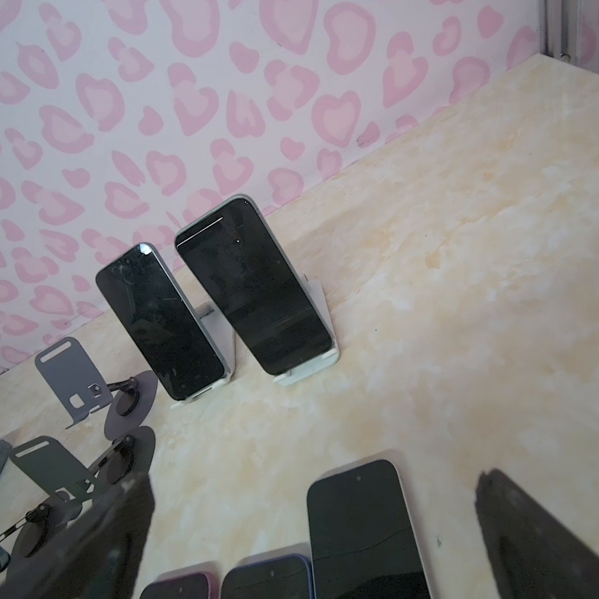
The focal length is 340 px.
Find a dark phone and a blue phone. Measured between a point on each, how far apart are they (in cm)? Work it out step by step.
Dark phone: pixel (362, 537), depth ≈ 21.4 cm
Blue phone: pixel (275, 579), depth ≈ 22.5 cm
Offset across the image ≈ 6.5 cm
Depth offset = 22.5 − 21.4 = 1.1 cm
Total distance = √(offset across the image² + depth offset²) = √(6.5² + 1.1²) = 6.6 cm
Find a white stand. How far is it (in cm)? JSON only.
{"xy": [312, 366], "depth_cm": 31.1}
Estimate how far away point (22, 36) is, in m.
0.404
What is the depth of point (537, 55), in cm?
44.4
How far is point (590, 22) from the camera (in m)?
0.418
